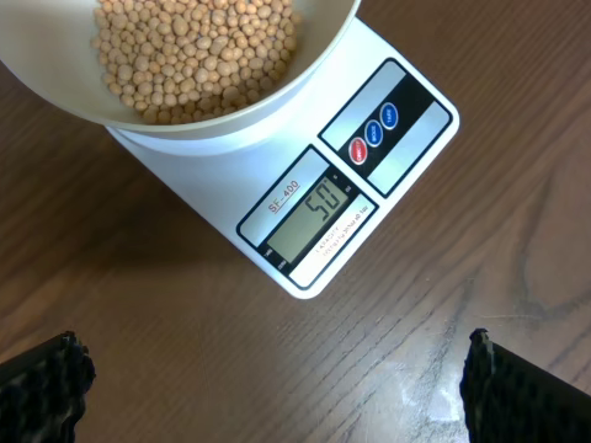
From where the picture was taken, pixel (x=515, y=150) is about 265 mm away.
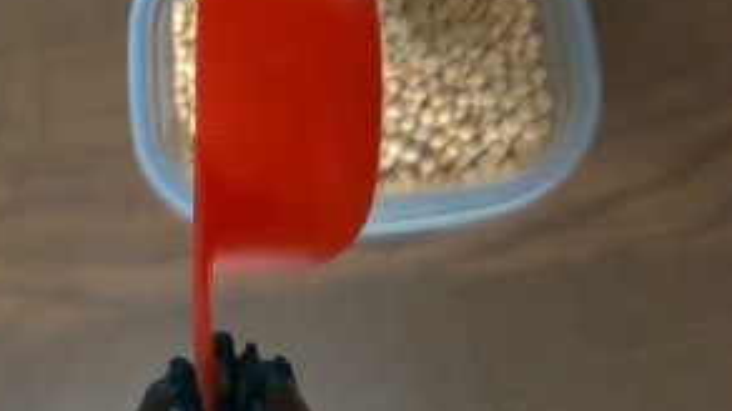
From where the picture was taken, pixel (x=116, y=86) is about 361 mm away.
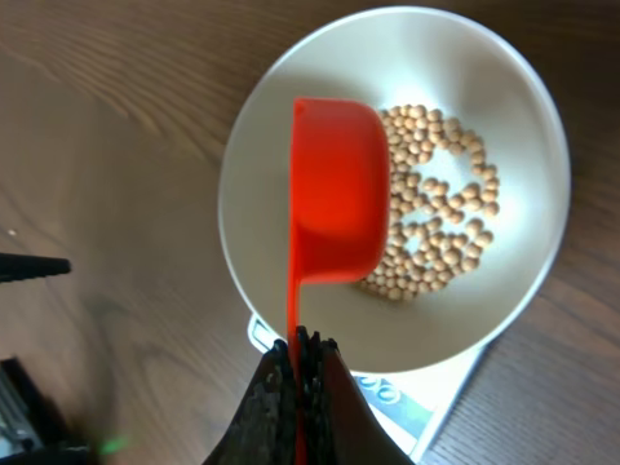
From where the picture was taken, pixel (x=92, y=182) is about 485 mm away.
